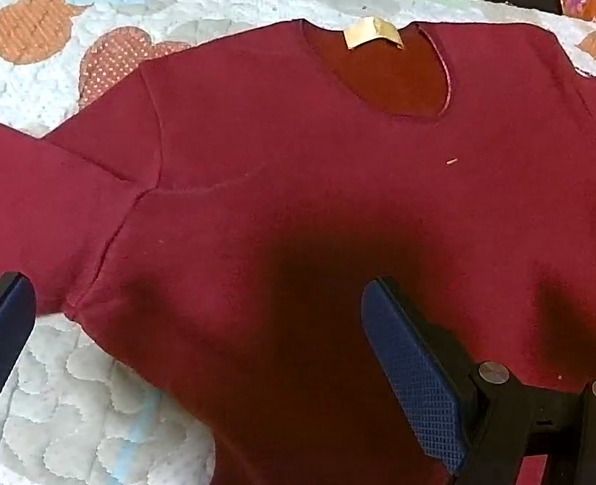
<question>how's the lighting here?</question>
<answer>Fairly bright, with dark shadows near the gripper</answer>
<question>Need depth of the quilted mat at [75, 430] from the camera.</question>
<answer>The camera depth at the quilted mat at [75, 430] is 0.163 meters.</answer>
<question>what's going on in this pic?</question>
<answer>A dark red long-sleeved top is laid out on a light quilted cover with the gripper's fingers in front of it.</answer>
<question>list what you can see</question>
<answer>A dark red top with a pale neck label, a patterned quilted cover, and blue-and-black gripper fingers.</answer>
